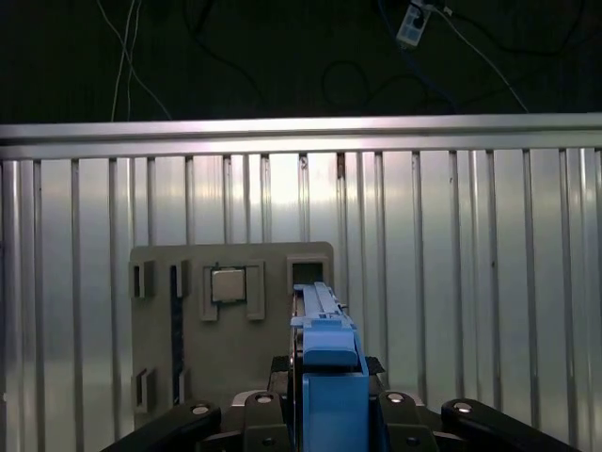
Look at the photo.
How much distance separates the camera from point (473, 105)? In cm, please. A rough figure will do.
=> ~124 cm
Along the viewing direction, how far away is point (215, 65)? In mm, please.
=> ~1219 mm
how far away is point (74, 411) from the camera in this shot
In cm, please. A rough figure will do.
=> ~38 cm
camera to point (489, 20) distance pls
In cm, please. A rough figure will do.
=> ~125 cm
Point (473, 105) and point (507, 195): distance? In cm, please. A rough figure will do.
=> ~100 cm
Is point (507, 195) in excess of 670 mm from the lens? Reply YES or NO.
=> NO
